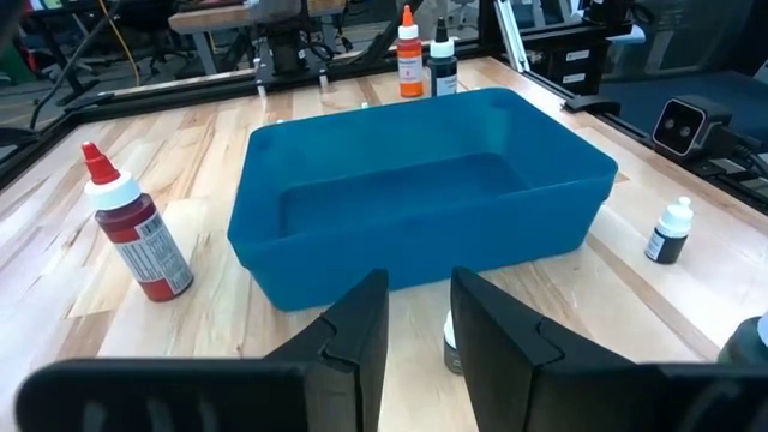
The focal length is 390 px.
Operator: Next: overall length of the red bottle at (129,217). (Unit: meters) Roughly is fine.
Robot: 0.12 m
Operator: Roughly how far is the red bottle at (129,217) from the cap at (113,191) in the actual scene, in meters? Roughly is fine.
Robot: 0.02 m
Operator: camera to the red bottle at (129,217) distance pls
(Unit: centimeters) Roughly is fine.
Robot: 25 cm
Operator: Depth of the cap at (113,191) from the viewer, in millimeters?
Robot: 240 mm
